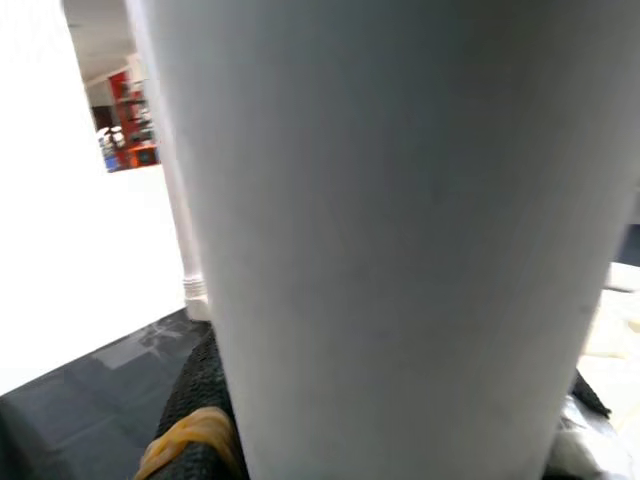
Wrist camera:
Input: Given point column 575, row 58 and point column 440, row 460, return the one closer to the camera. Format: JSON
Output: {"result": "point column 575, row 58"}
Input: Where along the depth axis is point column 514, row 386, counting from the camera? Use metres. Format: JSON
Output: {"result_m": 0.053}
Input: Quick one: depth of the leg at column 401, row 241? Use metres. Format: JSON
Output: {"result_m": 0.044}
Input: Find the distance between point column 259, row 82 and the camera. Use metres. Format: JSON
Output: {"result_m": 0.040}
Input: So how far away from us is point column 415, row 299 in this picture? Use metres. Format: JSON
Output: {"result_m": 0.046}
